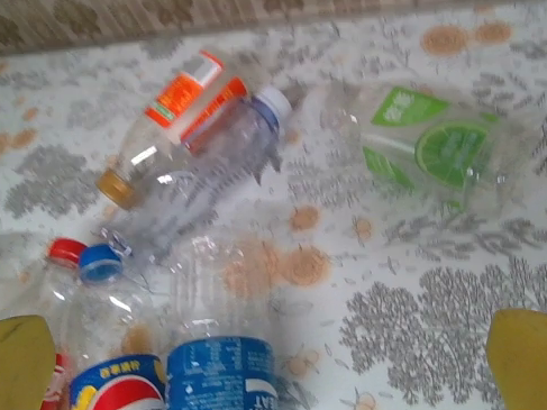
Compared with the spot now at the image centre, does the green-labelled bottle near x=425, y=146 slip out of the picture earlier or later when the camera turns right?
Later.

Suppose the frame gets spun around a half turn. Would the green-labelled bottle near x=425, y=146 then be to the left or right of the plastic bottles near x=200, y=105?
Left.

